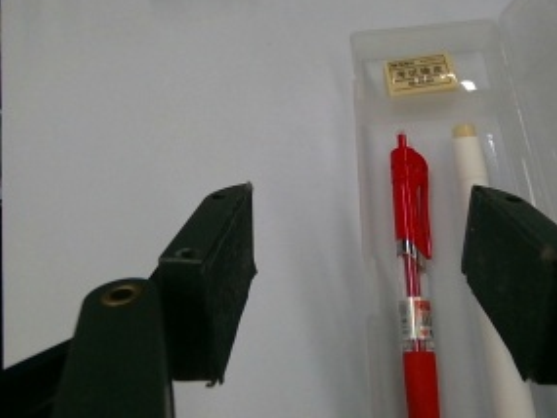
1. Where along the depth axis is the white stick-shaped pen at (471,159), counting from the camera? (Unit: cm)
Its depth is about 18.2 cm.
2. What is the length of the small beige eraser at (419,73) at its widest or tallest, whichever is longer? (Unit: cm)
Approximately 3.4 cm.
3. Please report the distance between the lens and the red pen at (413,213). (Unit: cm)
Around 17.8 cm.
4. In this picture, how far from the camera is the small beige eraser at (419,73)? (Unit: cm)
The depth is 20.6 cm.
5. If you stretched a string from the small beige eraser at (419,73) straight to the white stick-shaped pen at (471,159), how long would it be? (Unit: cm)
About 5.2 cm.
